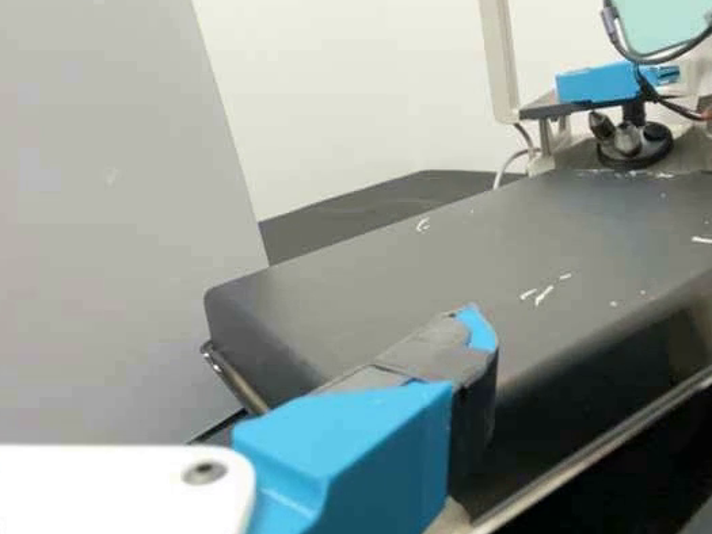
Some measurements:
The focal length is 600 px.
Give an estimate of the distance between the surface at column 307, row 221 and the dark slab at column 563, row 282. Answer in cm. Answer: 95.8
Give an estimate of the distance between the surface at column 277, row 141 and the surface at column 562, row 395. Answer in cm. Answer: 116.0
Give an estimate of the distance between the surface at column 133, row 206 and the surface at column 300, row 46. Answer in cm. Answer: 97.4
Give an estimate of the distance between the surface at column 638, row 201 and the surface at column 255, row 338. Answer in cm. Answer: 28.7
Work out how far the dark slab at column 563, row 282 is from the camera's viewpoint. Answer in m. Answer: 0.332
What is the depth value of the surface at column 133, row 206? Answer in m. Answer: 0.453
